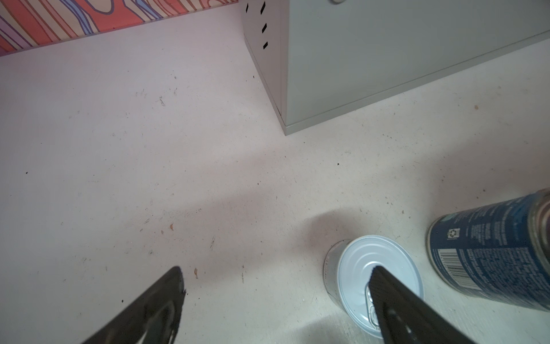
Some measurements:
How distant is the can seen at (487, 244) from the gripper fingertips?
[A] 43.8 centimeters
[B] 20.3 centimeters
[B]
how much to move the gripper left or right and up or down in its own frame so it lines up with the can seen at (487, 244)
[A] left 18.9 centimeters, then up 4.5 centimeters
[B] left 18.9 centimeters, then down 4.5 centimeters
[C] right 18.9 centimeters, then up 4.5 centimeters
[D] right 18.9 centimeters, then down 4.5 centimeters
[D]
